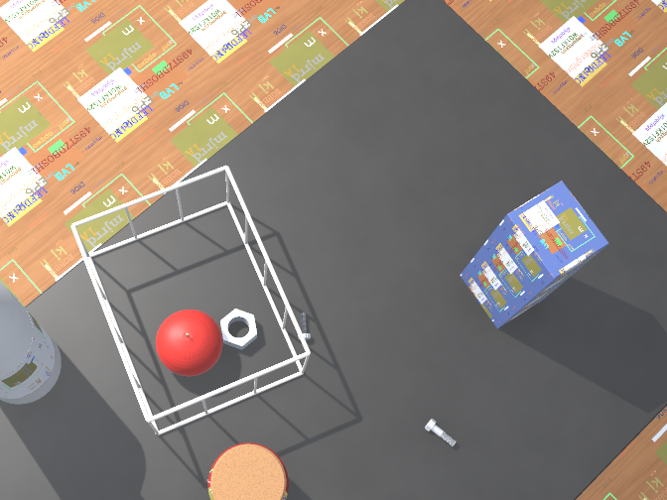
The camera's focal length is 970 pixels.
<question>The bolt at 439,432 — depth in centimetres?</question>
<answer>108.6 cm</answer>
<question>Depth estimate for the nut at 235,317, please. In centimetres, please.</question>
<answer>109.7 cm</answer>
<question>Quick sanity check: the box at 532,254 more than 40 cm out from the camera? True or false?</question>
<answer>True</answer>
<question>Determine whether the spot at 311,135 is located at a distance greater than 200 cm from the camera. True or false?</question>
<answer>False</answer>
<question>Report the depth value at the spot at 128,319. In centimetres, please.</question>
<answer>110.2 cm</answer>
